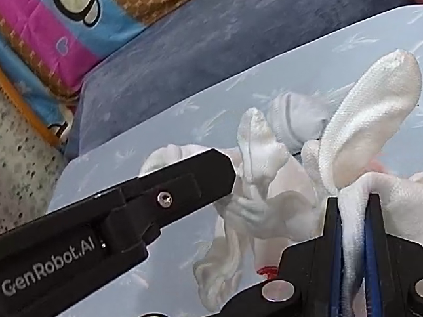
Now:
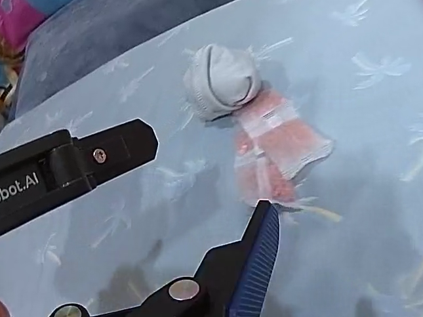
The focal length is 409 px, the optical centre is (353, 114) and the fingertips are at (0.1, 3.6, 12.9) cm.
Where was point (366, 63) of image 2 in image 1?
[422, 105]
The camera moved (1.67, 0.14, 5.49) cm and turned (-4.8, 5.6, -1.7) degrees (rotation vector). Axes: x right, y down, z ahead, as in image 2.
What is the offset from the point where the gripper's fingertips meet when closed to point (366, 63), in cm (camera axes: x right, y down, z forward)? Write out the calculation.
Same point in image 1: (422, 105)
Lens distortion: small
Corrected for the turn = (422, 105) rotated by (4.8, -5.6, 1.7) degrees = (382, 72)
Parallax in x = 382 − 366 = 16 px
Pixels from centre = 382 − 353 = 29 px
Depth = (focal length × move right − pixels from centre × move ahead) / parallax = (409 × 1.67 − 29 × 5.49) / 16 = (683.03 − 159.21) / 16 = 523.82 / 16 = 32.7 cm
Right of the camera = (x − centre x) × depth / focal length = (366 − 353) × 32.7 / 409 = 1.0 cm
Down from the camera = (y − centre y) × depth / focal length = (63 − 114) × 32.7 / 409 = -4.1 cm
From the fingertips = (right, down, depth) − fingertips = (1.0, -4.1, 32.7) − (0.1, 3.6, 12.9) = (0.9, -7.7, 19.8) cm
Would closing now pinch that exact spot? no
